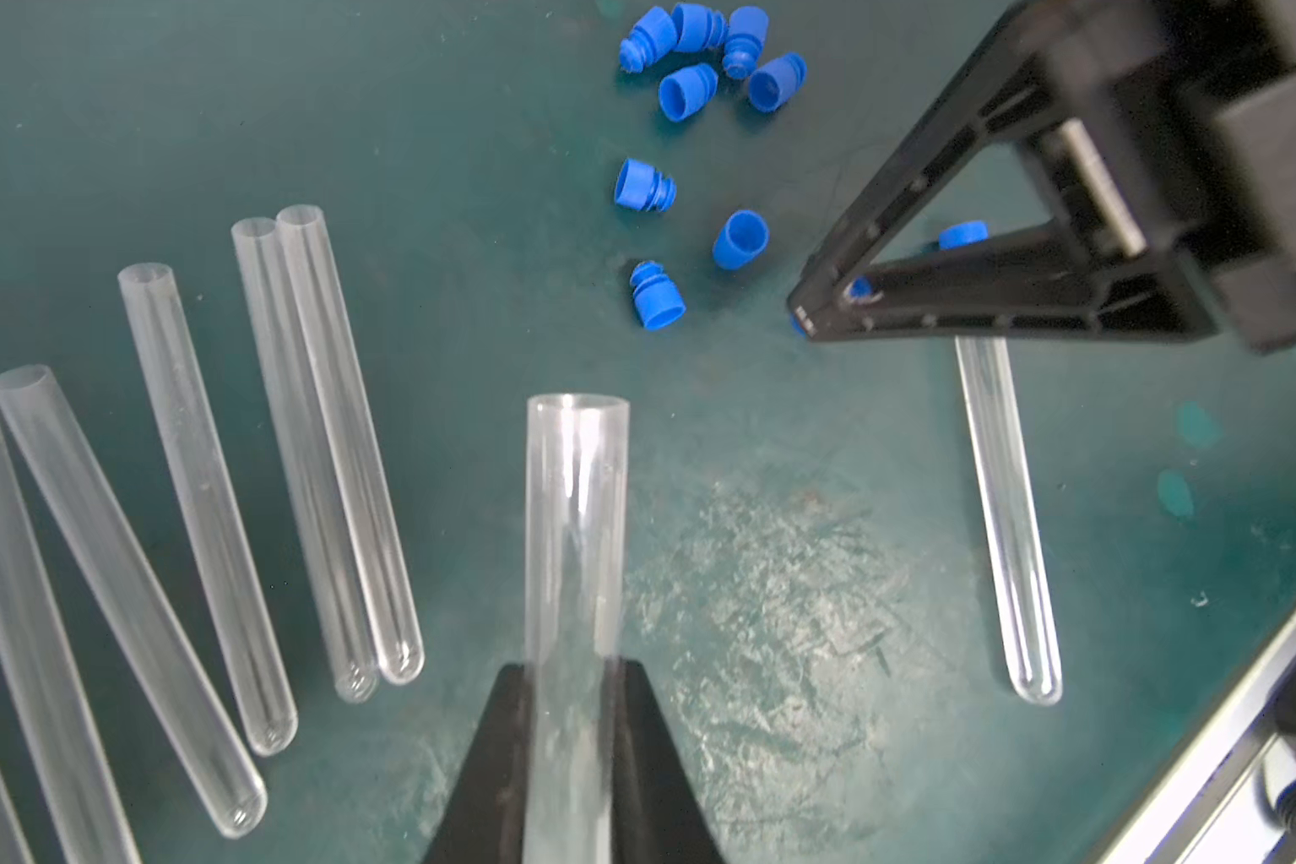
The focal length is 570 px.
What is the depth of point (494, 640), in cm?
18.4
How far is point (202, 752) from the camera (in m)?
0.170
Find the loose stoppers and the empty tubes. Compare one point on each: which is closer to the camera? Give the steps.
Loose stoppers: pixel (695, 25), depth: about 21.4 cm
Empty tubes: pixel (187, 492), depth: about 18.1 cm
Comparison: 18.1 < 21.4
Closer to the camera: empty tubes
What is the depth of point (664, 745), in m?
0.069
